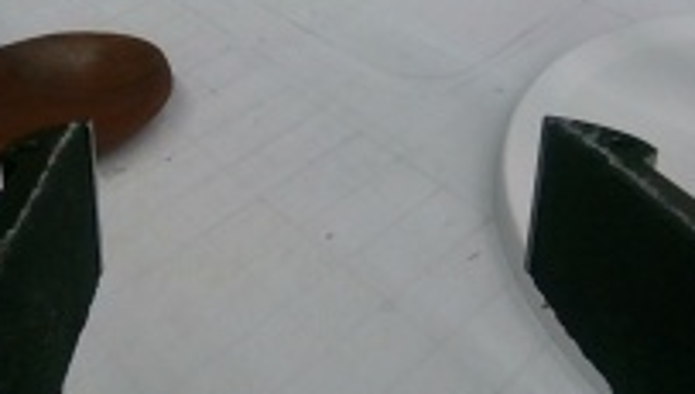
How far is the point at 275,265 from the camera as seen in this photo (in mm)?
234

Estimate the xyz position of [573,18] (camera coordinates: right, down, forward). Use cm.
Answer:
(9.5, -7.6, 32.8)

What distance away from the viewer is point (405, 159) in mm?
267

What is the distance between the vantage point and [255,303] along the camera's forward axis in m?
0.224

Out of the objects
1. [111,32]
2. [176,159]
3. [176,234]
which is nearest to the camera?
[176,234]

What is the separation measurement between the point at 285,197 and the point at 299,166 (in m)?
0.015

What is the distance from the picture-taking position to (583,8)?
0.333m

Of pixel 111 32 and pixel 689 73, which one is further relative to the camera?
pixel 111 32

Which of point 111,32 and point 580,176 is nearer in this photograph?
point 580,176

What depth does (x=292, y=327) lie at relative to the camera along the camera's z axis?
0.219 metres

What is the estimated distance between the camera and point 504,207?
24.2 centimetres

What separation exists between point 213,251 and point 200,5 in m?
0.152

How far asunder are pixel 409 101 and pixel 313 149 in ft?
0.147

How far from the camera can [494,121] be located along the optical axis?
0.281 m

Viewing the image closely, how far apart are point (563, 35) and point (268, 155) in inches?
5.41

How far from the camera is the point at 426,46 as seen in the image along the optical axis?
1.033 ft

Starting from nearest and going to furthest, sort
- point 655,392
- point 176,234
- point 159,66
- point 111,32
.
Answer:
point 655,392 < point 176,234 < point 159,66 < point 111,32

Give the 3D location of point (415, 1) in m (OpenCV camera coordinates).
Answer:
(0.030, -0.089, 0.339)

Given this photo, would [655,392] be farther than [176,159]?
No

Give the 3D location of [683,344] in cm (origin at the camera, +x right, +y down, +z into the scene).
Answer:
(3.2, 1.4, 8.0)

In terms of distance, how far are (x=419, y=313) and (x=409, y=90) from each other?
103 mm

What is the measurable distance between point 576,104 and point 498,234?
0.061 metres

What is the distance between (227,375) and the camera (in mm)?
207
